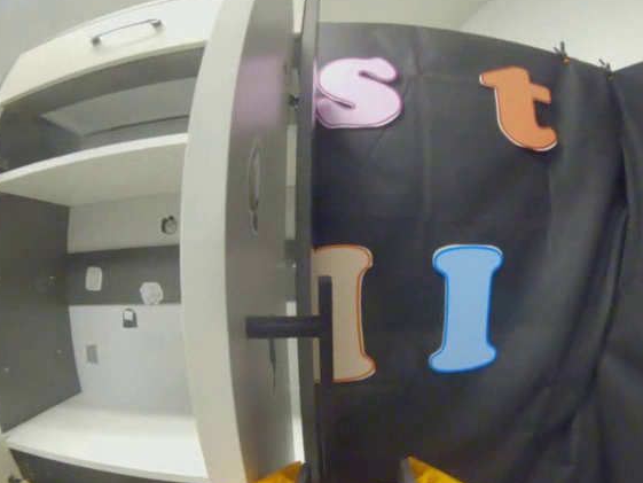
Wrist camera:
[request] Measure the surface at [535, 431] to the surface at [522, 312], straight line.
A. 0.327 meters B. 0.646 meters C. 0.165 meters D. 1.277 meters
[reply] A
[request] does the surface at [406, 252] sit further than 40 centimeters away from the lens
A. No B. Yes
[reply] B
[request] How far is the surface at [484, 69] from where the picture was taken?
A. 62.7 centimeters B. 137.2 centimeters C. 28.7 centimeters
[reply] A
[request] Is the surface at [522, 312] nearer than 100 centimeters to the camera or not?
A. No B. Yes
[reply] B
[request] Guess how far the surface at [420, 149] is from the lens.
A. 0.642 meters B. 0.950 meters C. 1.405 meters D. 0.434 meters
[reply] A
